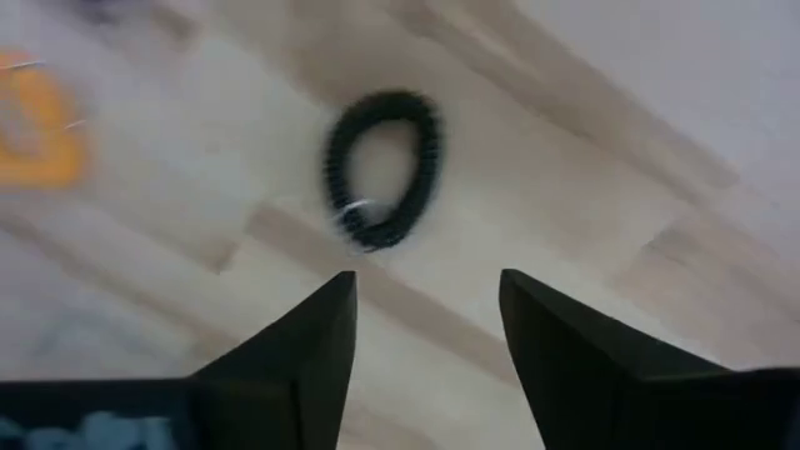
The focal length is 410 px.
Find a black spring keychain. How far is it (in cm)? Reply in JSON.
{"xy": [384, 106], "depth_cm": 13.8}
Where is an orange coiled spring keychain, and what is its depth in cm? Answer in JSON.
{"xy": [43, 158], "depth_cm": 16.2}
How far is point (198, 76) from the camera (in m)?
0.142
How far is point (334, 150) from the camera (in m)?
0.146
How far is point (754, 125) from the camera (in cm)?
12.8
